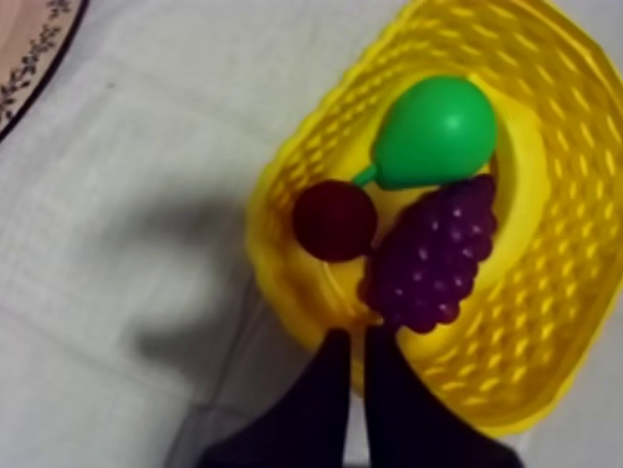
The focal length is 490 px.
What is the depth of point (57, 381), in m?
0.239
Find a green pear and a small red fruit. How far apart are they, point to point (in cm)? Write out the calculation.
Green pear: at (434, 132), depth ≈ 25.6 cm
Small red fruit: at (335, 220), depth ≈ 25.5 cm
Difference across the image ≈ 7.1 cm
Depth difference = 25.6 − 25.5 = 0.1 cm
Straight-line distance = √(difference across the image² + depth difference²) = √(7.1² + 0.1²) = 7.1 cm
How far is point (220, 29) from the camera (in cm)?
27.9
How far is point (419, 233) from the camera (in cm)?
25.7
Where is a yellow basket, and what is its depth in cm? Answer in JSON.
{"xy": [591, 249], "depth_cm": 27.0}
